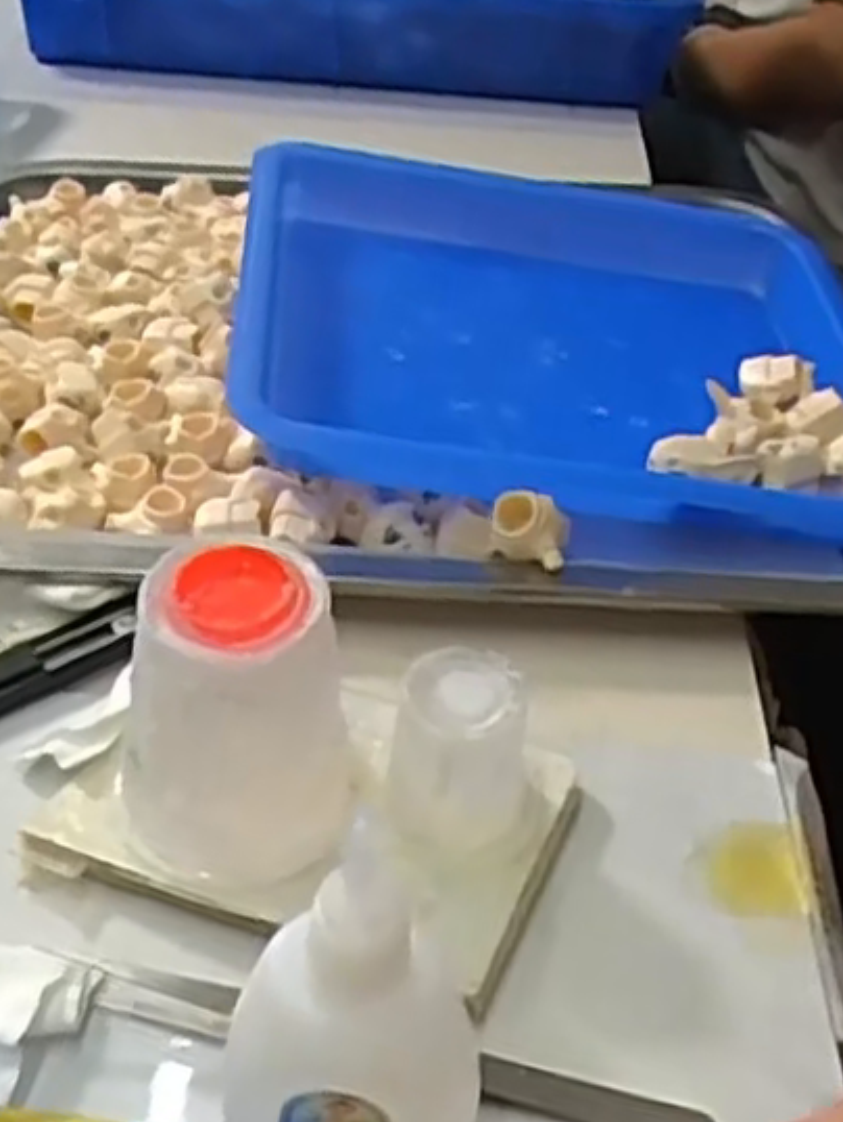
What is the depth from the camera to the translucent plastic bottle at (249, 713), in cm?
28.7
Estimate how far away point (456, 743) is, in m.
0.278
